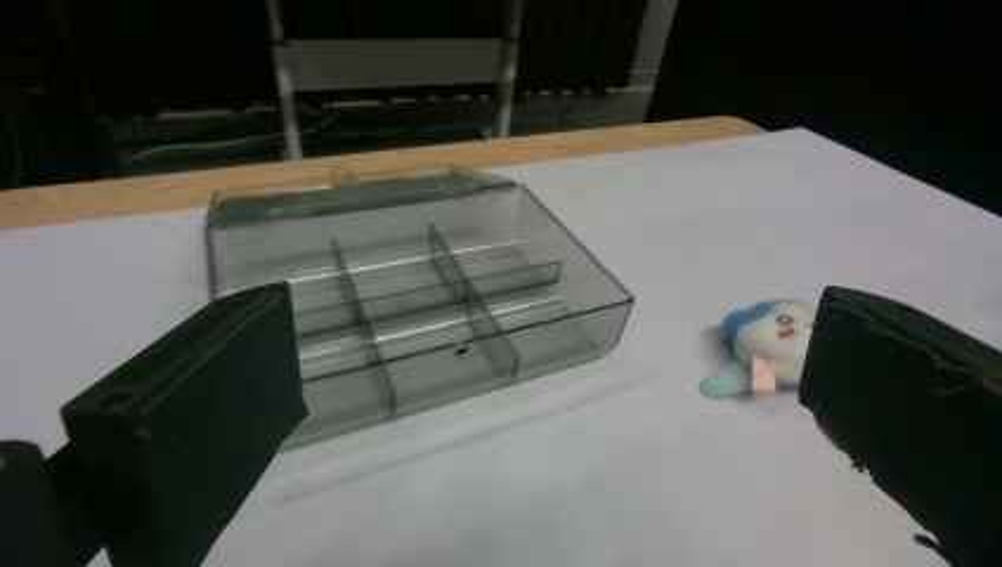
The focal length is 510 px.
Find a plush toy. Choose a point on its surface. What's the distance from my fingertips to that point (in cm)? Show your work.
Where the fingertips would meet: at (544, 317), depth ≈ 11.4 cm
Plush toy: at (766, 329), depth ≈ 26.7 cm
Forward = object depth - fingertip depth = 26.7 - 11.4 = 15.3 cm
Right of the fingertips ≈ 12.9 cm
Down from the fingertips ≈ 1.6 cm
Distance = √(forward² + right² + down²) = √(15.3² + 12.9² + 1.6²) = 20.1 cm
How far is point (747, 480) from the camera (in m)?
0.227
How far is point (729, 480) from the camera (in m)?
0.226
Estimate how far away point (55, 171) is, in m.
1.291
